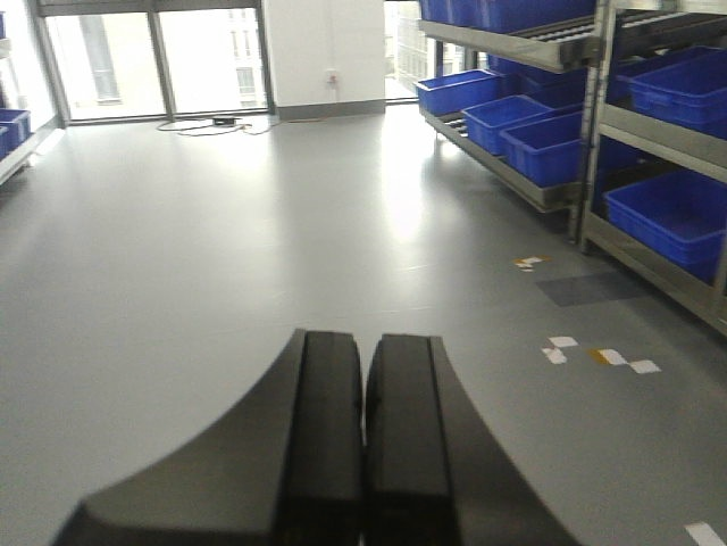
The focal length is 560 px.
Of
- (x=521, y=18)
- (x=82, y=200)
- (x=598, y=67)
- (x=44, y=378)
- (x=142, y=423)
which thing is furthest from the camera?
(x=82, y=200)

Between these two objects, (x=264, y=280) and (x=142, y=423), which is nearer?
(x=142, y=423)

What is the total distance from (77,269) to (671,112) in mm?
2247

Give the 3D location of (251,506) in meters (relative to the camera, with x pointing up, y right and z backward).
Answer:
(-0.031, -0.012, -0.069)

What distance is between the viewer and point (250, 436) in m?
0.087

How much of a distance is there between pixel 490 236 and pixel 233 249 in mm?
1115

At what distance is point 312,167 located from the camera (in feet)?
11.529

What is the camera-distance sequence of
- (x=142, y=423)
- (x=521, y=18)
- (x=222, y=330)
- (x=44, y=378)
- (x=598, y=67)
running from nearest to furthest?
(x=142, y=423) < (x=44, y=378) < (x=222, y=330) < (x=598, y=67) < (x=521, y=18)

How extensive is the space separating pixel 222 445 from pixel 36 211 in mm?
3340

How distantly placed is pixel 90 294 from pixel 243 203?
103.5 cm

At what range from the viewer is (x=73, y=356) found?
1.679 metres

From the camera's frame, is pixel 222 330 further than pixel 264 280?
No

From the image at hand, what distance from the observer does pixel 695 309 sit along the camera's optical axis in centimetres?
172.9

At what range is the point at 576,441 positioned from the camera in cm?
127.7

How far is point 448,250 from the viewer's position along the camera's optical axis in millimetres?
2334

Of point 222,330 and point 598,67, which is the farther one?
point 598,67

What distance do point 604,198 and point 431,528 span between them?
2202 millimetres

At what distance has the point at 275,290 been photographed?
209.0 cm

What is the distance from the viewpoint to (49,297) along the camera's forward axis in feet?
6.904

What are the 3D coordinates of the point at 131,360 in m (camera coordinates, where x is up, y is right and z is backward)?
(-0.324, -0.643, -1.649)

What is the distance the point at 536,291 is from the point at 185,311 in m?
1.217

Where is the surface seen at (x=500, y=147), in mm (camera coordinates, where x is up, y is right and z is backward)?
(493, 722, -2733)

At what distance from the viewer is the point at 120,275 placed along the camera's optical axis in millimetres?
2249
